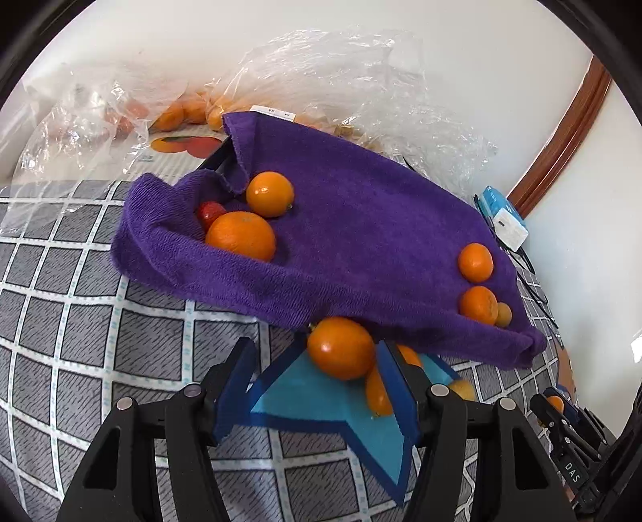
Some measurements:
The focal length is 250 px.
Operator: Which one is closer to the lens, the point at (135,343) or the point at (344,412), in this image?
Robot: point at (135,343)
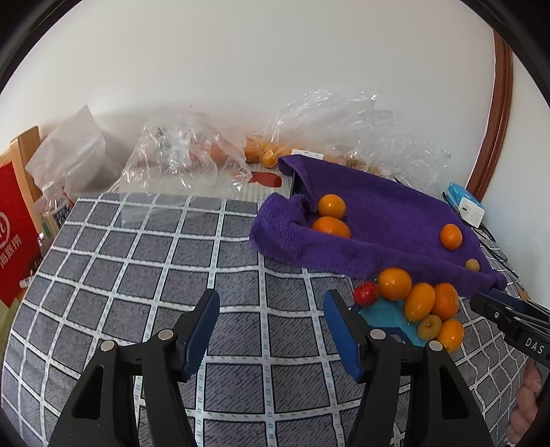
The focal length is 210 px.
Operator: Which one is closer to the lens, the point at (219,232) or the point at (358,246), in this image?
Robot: point at (358,246)
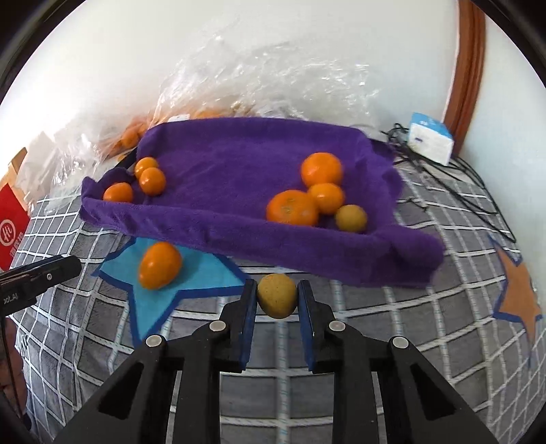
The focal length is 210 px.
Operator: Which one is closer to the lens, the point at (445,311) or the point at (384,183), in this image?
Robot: point at (445,311)
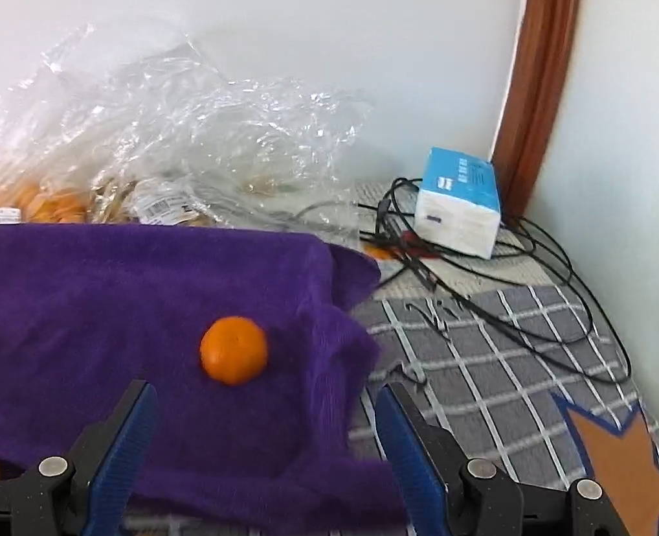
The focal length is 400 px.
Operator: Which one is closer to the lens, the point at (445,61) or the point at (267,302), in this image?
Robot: point at (267,302)
